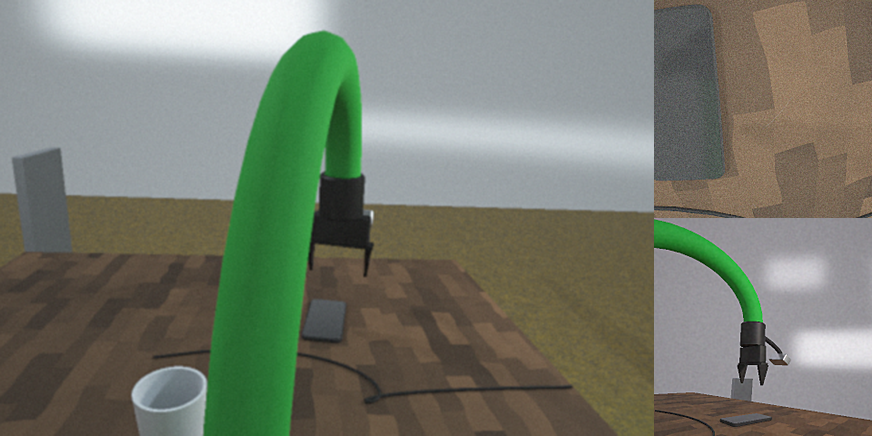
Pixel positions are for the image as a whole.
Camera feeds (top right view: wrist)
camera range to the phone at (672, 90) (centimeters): 15.9
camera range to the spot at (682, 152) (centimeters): 18.3
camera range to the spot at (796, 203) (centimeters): 24.4
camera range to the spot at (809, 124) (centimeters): 20.0
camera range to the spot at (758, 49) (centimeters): 16.5
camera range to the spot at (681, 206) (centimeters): 22.3
